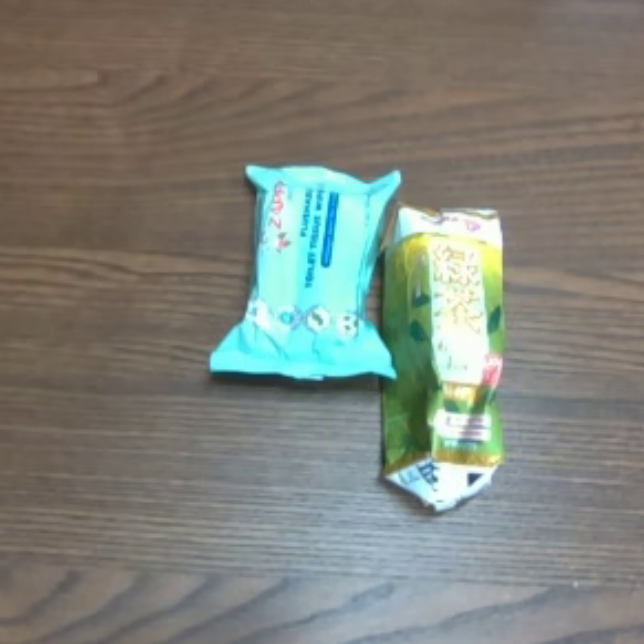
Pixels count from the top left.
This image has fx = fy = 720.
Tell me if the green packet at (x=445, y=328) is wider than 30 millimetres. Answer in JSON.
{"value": true}
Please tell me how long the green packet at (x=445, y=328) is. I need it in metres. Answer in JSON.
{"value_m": 0.140}
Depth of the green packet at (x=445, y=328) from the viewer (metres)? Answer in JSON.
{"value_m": 0.319}
